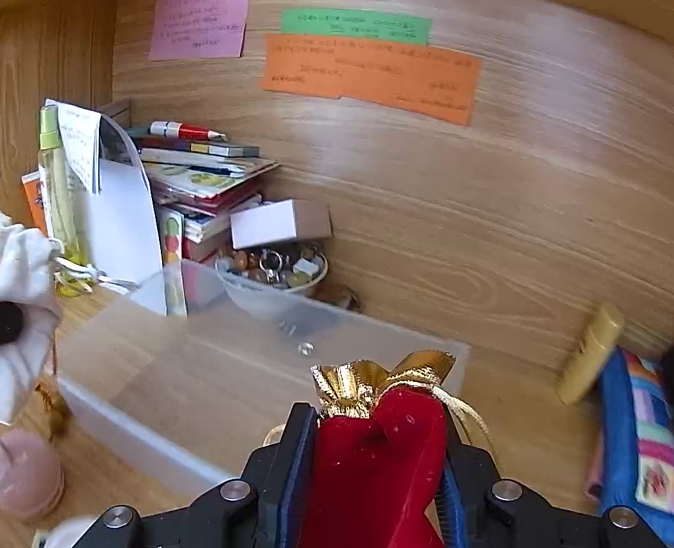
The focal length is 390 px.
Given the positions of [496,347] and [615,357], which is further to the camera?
[496,347]

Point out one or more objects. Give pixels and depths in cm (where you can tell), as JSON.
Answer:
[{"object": "pink round container", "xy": [25, 473]}, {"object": "clear plastic bin", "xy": [246, 380]}, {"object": "red velvet pouch", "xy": [373, 508], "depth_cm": 8.7}]

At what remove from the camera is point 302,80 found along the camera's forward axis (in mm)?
352

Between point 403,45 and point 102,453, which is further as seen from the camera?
point 403,45

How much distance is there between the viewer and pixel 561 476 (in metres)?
0.25

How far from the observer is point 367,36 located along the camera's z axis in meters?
0.31

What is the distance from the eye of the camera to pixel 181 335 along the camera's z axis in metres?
0.35

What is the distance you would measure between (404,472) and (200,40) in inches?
18.00

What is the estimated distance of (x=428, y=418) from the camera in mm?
96

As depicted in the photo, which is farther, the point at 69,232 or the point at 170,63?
the point at 170,63

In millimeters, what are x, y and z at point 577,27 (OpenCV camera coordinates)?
(184, -206, 227)

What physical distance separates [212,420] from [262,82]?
32.1 cm

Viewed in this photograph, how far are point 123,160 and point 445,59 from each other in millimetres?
289

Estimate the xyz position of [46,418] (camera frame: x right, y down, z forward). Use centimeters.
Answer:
(-24.4, 10.8, 24.5)

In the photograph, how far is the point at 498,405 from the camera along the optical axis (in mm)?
315

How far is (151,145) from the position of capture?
38.3 cm

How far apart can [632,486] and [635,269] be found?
0.20 metres

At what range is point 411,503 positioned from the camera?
0.08 m
